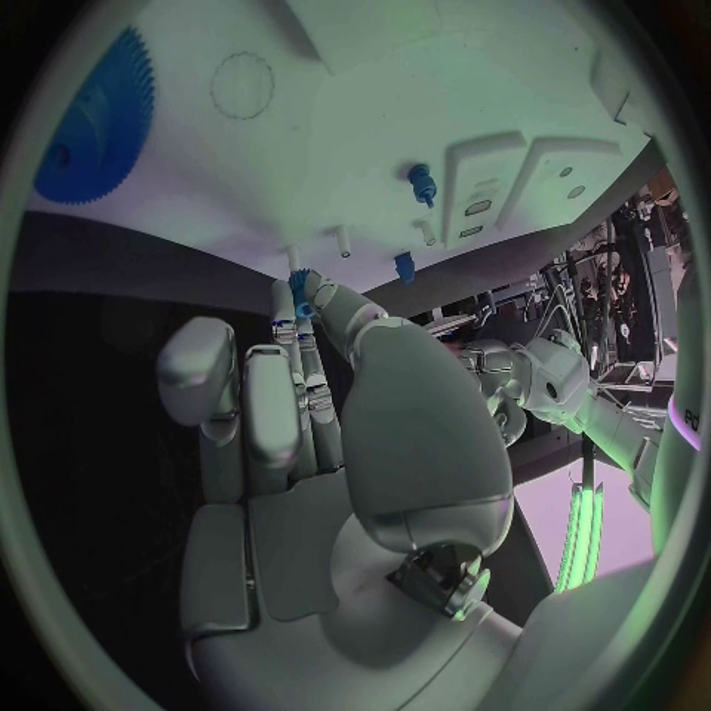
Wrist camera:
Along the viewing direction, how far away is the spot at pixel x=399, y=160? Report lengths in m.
About 0.09m.
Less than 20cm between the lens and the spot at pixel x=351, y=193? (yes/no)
Yes.
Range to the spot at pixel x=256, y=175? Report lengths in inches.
It's about 3in away.
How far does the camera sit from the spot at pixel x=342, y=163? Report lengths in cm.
Looks like 9cm.
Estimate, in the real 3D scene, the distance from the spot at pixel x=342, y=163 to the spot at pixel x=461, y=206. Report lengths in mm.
They're about 102mm apart.
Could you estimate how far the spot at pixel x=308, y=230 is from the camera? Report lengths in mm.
About 135mm.
